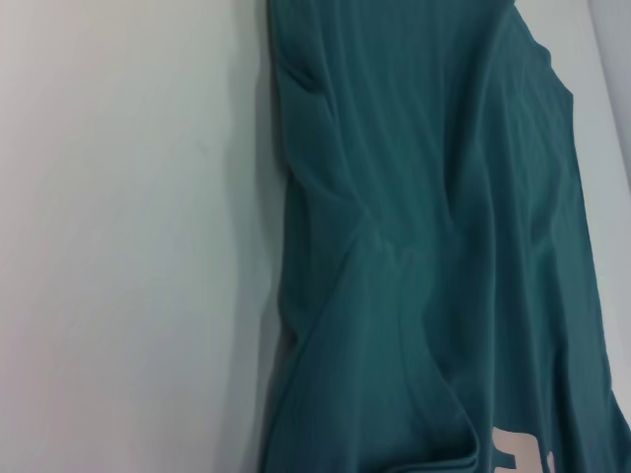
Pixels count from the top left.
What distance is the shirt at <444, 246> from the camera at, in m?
0.328
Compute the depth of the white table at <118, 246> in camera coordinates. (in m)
0.168
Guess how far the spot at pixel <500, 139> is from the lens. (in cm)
44.4
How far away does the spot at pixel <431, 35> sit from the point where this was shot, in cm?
40.4
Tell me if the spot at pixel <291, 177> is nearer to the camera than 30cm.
yep
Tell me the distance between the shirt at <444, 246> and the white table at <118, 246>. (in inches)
8.0
